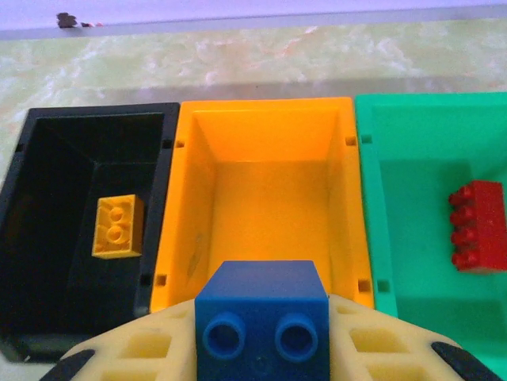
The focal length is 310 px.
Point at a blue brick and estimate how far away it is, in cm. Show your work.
Location: (263, 311)
Opposite edges: (196, 321), (328, 321)
Apparent size = 328 - 196 = 132 px
Physical size ~ 3.2 cm
Depth = focal length * physical size / apparent size = 310 * 3.2 / 132 = 7.5 cm
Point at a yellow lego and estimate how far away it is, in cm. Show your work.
Location: (120, 213)
Opposite edges: (116, 258), (120, 196)
Apparent size = sqrt((120 - 116)**2 + (258 - 196)**2) = 62 px
Physical size ~ 5.1 cm
Depth = focal length * physical size / apparent size = 310 * 5.1 / 62 = 25.5 cm
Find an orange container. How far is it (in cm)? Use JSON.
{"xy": [264, 182], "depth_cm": 27.3}
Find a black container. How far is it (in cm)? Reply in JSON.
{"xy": [80, 155], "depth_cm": 27.7}
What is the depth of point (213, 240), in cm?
25.8
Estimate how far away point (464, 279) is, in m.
0.23
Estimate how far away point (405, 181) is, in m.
0.26
